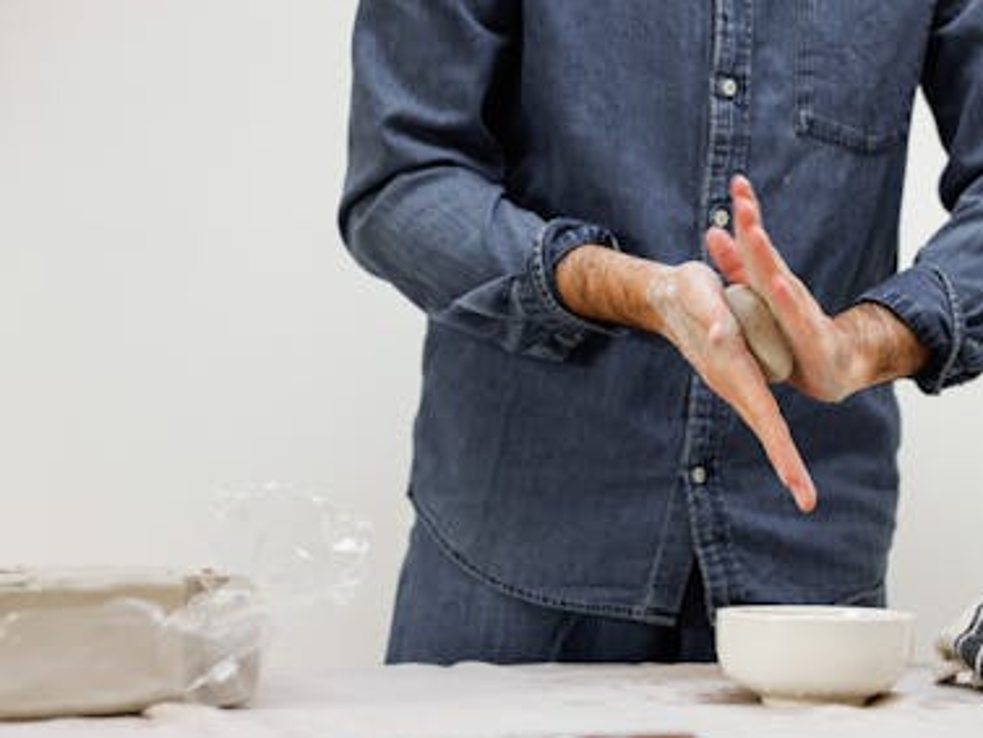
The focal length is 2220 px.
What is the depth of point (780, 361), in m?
1.627
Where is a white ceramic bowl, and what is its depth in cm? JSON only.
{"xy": [812, 650], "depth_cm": 144.7}
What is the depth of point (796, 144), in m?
1.925
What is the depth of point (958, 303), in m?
1.788
